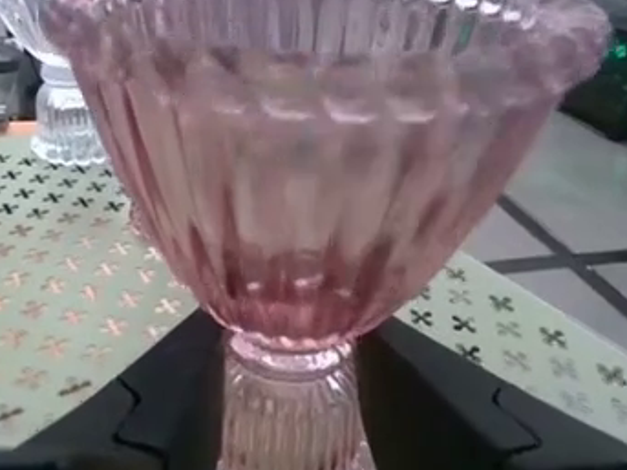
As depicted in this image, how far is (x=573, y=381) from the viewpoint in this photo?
5.91 inches

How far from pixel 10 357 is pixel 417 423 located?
10.0cm

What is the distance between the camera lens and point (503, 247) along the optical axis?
6.760 ft

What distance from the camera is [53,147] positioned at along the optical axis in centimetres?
21.8

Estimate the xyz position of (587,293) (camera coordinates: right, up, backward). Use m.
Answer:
(0.815, -0.175, -1.888)

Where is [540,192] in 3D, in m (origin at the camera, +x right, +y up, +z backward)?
(0.876, 0.166, -2.439)

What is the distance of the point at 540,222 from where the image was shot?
7.336ft

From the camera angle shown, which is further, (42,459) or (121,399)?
(121,399)

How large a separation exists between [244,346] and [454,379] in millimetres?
33

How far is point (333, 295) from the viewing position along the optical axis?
0.266ft

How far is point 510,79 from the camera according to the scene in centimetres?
6.4

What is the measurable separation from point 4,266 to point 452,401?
13.8cm

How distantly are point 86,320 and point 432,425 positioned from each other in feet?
0.333

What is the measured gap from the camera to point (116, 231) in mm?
182

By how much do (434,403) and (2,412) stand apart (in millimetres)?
94

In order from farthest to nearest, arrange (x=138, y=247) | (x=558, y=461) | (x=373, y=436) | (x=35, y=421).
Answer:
(x=138, y=247) → (x=35, y=421) → (x=373, y=436) → (x=558, y=461)

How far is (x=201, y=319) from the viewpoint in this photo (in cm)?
9.6

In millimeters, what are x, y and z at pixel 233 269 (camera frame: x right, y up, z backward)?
(-11, -5, -79)

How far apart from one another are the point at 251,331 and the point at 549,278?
1.986m

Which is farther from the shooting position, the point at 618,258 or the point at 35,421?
the point at 618,258

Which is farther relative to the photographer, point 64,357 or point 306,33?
point 64,357

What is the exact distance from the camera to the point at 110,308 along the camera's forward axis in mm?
152

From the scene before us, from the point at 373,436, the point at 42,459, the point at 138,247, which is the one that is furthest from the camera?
the point at 138,247
